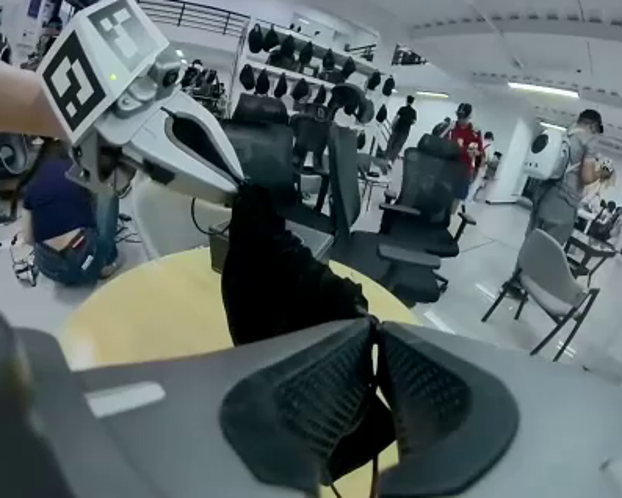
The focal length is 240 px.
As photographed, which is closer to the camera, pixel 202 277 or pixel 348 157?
pixel 202 277

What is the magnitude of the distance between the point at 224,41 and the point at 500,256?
933.9 centimetres

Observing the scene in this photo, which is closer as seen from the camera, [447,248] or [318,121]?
[447,248]

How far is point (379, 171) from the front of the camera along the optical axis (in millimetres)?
3046

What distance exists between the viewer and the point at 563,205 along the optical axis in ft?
3.390

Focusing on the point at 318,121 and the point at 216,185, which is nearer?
the point at 216,185

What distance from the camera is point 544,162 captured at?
1.059 metres

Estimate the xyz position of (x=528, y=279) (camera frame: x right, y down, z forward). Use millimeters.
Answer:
(1235, 240, 1019)

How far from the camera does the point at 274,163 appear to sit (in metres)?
1.532

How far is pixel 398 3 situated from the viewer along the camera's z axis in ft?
6.506

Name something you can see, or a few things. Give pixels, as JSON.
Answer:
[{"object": "bag", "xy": [271, 274]}]

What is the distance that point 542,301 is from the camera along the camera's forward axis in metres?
0.885

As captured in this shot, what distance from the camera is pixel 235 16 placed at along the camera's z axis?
5.546 meters

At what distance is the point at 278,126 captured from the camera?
1513 millimetres

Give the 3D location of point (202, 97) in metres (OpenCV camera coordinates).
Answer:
(-1.593, -1.955, 2.851)

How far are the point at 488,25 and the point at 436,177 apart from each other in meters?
2.405

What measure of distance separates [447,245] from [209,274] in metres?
1.383

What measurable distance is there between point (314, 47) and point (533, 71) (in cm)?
355.4
